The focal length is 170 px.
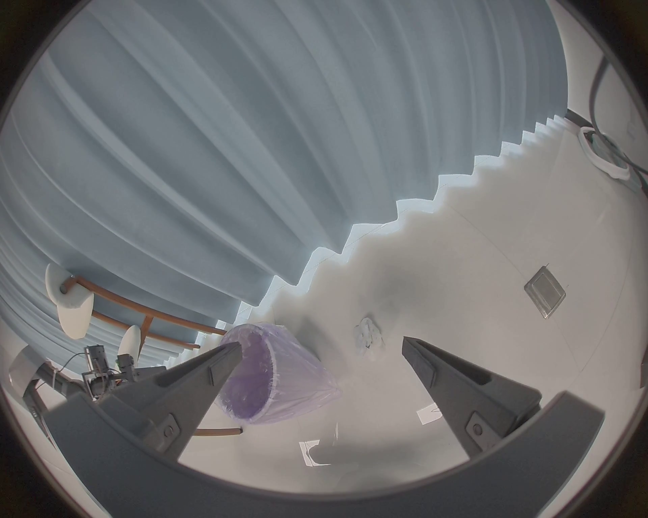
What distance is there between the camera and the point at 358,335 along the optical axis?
0.457 metres

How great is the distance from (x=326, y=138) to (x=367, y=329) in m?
0.498

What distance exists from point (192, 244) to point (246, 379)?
0.423 meters

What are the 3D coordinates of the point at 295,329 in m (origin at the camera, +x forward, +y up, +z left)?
(0.617, -0.262, 0.105)

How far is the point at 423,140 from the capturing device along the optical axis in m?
0.403

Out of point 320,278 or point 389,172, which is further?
point 320,278

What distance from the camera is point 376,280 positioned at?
22.07 inches

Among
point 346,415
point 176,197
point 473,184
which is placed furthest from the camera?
point 473,184

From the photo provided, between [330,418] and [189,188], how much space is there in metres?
0.720

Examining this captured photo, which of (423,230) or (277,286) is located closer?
(423,230)

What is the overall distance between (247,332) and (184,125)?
513mm

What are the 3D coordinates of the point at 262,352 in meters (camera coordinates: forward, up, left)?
(0.375, -0.223, 0.147)

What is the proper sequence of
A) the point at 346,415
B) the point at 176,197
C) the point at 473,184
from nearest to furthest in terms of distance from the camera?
the point at 176,197
the point at 346,415
the point at 473,184

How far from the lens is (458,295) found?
0.413 meters

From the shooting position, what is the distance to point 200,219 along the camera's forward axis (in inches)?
14.27

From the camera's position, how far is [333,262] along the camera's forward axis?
26.80 inches

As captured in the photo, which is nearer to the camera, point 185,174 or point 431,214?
point 185,174

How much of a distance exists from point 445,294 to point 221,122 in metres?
0.712

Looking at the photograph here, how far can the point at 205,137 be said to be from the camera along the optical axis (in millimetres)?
309

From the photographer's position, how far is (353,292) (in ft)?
1.905

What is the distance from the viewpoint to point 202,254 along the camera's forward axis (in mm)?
496

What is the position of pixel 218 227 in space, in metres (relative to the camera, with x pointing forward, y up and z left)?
(0.394, 0.082, 0.265)

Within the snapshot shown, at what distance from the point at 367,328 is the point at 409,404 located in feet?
0.802
